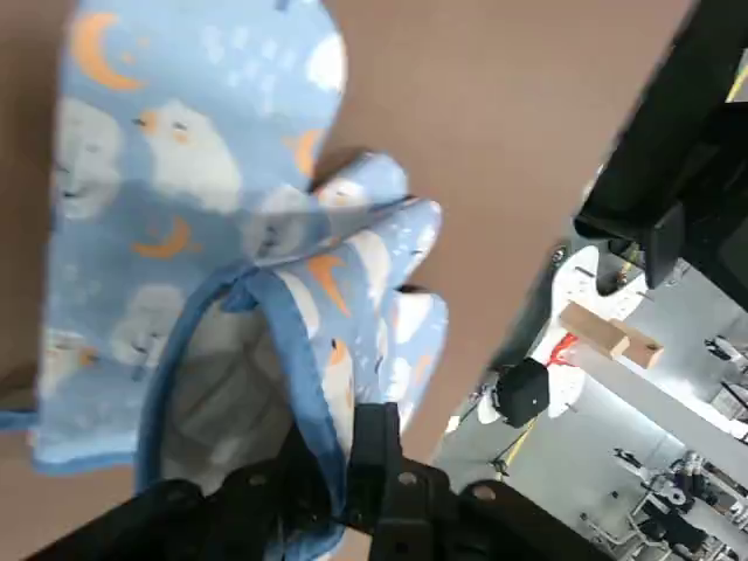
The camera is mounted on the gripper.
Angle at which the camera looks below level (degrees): 46
